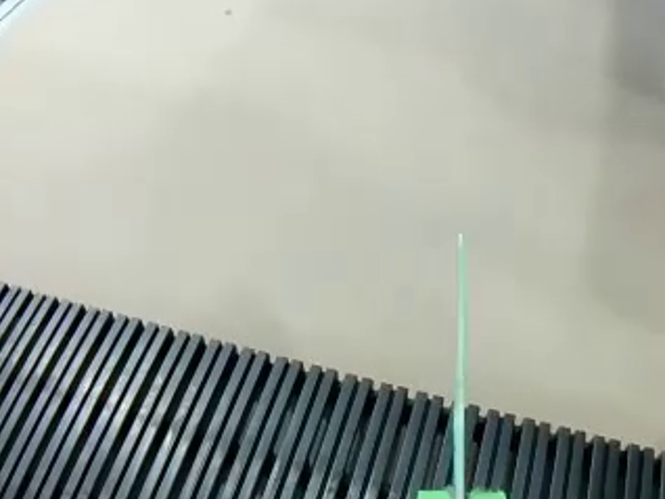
Identify the one closer to the camera: the spot at x=369, y=76 or the spot at x=576, y=274.
(a) the spot at x=576, y=274 (b) the spot at x=369, y=76
Answer:
(a) the spot at x=576, y=274
